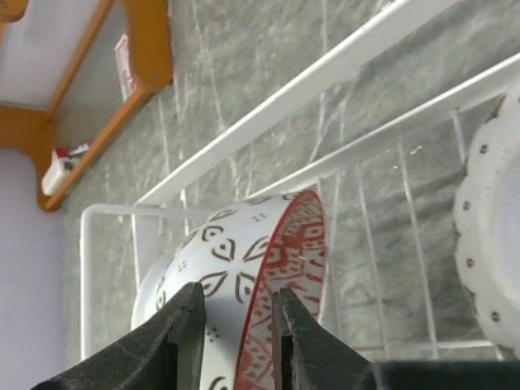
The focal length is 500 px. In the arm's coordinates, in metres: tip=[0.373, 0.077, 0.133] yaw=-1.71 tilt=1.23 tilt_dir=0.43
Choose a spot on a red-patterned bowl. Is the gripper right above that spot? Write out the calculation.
Red-patterned bowl: pixel (258, 246)
Going straight down, the gripper lands at: (251, 291)
Offset right in the picture ~ -0.008 m
Offset up in the picture ~ 0.014 m
Picture right, in the arm's axes = (cos(yaw), sin(yaw)) = (cos(-1.71), sin(-1.71)) = (-0.139, -0.990)
Picture up, in the arm's axes = (-sin(yaw), cos(yaw)) = (0.990, -0.139)
Move = offset right * picture right + offset up * picture up = -0.008 * (-0.139, -0.990) + 0.014 * (0.990, -0.139) = (0.015, 0.006) m
New position = tip + move = (0.373, 0.077) + (0.015, 0.006) = (0.388, 0.083) m
Distance to move = sqrt(0.015**2 + 0.006**2) = 0.016 m
Lined up (within 0.02 m)? 0.016 < 0.02, so yes
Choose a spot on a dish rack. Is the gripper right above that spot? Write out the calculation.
Dish rack: pixel (161, 214)
Going straight down, the gripper lands at: (251, 291)
Offset right in the picture ~ -0.132 m
Offset up in the picture ~ 0.032 m
Picture right, in the arm's axes = (cos(yaw), sin(yaw)) = (cos(-1.71), sin(-1.71)) = (-0.139, -0.990)
Picture up, in the arm's axes = (-sin(yaw), cos(yaw)) = (0.990, -0.139)
Move = offset right * picture right + offset up * picture up = -0.132 * (-0.139, -0.990) + 0.032 * (0.990, -0.139) = (0.050, 0.126) m
New position = tip + move = (0.373, 0.077) + (0.050, 0.126) = (0.423, 0.203) m
Distance to move = sqrt(0.050**2 + 0.126**2) = 0.136 m
Lined up (within 0.02 m)? 0.136 >= 0.02, so no
